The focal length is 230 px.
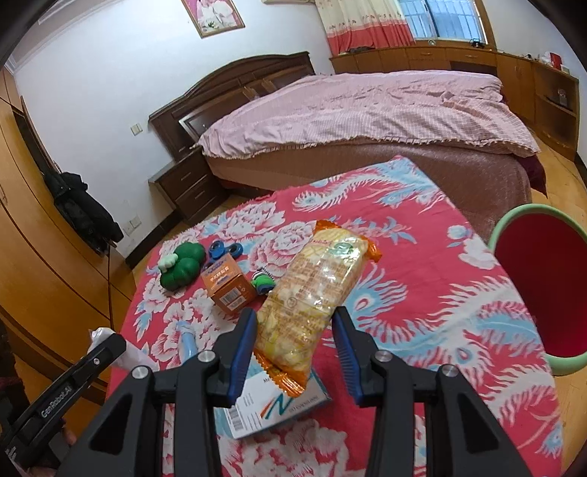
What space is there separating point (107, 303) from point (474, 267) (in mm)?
1234

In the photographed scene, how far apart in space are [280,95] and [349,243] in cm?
210.3

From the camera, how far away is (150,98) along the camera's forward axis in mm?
1422

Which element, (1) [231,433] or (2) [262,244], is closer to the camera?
(1) [231,433]

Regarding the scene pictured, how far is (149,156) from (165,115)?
0.381 m

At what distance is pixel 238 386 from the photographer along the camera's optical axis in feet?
0.225

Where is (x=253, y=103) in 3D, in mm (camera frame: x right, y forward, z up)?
(-355, 1818, 1233)

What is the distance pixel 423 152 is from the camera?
0.582m

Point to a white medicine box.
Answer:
(269, 406)

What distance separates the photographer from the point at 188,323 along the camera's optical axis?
253 millimetres

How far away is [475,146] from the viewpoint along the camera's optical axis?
1.495ft

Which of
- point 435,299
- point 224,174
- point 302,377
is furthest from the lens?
point 224,174

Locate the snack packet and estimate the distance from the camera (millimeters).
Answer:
(311, 297), 116 millimeters

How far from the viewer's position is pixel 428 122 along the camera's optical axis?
0.566m

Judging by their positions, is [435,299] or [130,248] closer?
[435,299]

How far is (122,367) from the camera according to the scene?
0.461ft

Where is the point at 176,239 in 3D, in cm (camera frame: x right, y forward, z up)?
(-25.6, 46.1, 0.0)

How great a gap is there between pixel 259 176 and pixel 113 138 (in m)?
1.362

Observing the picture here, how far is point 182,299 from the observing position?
30.9 cm
